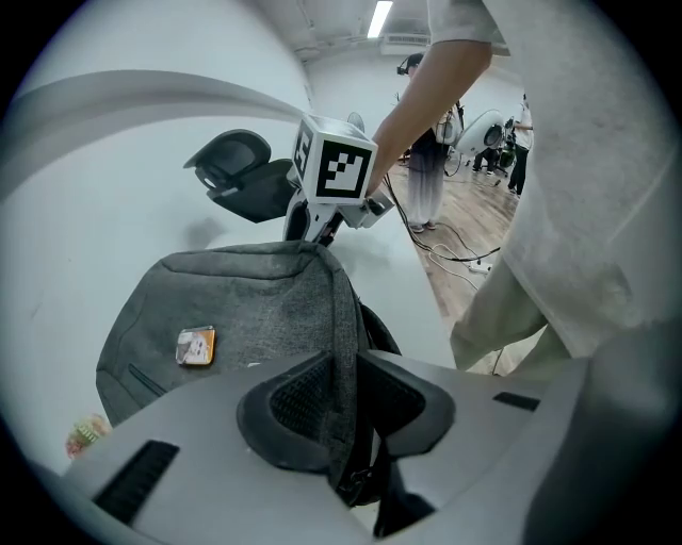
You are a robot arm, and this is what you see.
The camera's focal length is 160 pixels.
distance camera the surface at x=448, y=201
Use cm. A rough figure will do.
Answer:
158 centimetres
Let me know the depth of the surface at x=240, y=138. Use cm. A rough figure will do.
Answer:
32 centimetres
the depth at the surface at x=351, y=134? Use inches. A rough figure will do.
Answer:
5 inches
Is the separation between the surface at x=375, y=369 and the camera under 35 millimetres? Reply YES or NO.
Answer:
NO
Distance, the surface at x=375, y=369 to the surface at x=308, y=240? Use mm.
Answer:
174 millimetres
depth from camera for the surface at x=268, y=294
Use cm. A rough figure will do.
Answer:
17 centimetres
